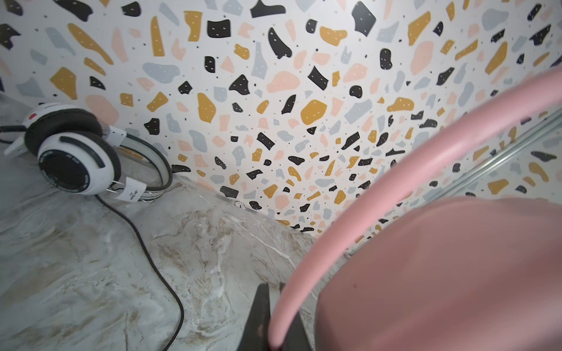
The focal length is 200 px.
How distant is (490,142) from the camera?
63.6cm

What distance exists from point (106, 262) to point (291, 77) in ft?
1.531

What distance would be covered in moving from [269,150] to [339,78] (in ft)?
0.769

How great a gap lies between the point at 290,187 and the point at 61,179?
50.3 centimetres

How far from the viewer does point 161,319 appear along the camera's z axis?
30.9 centimetres

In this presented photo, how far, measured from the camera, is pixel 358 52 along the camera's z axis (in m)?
0.423

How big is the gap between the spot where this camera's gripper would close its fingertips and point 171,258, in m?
0.355

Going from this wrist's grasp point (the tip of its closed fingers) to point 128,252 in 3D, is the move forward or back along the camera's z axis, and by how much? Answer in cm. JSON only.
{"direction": "forward", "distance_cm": 24.2}

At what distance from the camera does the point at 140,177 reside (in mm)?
439

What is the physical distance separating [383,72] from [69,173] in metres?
0.629

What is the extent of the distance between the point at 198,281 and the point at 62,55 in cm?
45.4

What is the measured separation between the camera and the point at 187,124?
1.512 feet

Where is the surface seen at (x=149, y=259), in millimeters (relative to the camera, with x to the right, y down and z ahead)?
(-226, 122, 348)

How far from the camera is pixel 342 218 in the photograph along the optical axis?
0.153 ft

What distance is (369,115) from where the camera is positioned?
51.9 cm

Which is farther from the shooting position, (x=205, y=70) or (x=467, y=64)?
(x=467, y=64)

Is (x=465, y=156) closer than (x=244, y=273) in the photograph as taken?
No

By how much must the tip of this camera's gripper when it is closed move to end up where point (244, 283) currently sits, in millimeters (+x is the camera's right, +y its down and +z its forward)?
(-73, 158, 350)

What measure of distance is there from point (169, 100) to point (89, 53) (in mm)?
135

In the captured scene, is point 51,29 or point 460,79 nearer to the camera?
point 51,29

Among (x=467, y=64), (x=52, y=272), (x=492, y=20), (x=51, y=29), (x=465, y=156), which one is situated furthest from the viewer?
(x=465, y=156)

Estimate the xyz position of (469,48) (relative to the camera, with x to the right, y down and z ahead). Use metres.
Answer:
(0.442, -0.295, 0.454)

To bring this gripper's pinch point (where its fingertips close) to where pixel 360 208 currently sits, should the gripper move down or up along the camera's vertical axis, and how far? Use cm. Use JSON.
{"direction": "up", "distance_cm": 4.6}

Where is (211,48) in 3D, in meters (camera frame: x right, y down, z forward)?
(-0.127, -0.244, 0.378)

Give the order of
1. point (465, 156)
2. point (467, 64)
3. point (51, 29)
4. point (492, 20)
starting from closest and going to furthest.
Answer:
point (51, 29)
point (492, 20)
point (467, 64)
point (465, 156)

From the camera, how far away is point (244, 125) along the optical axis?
48.5cm

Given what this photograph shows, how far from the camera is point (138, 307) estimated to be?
300 millimetres
